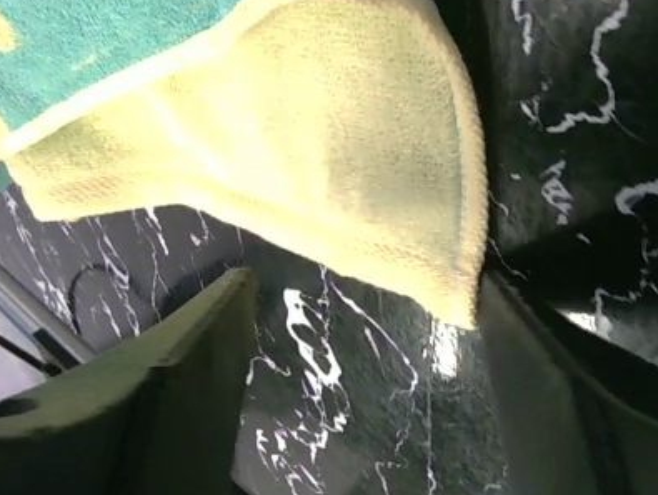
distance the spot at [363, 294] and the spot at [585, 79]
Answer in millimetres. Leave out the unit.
101

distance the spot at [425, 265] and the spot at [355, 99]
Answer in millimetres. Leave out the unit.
43

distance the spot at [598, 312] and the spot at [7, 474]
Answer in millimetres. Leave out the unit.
112

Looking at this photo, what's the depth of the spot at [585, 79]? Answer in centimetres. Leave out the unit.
11

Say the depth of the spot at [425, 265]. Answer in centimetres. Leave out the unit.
16

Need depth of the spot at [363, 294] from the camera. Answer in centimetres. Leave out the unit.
19

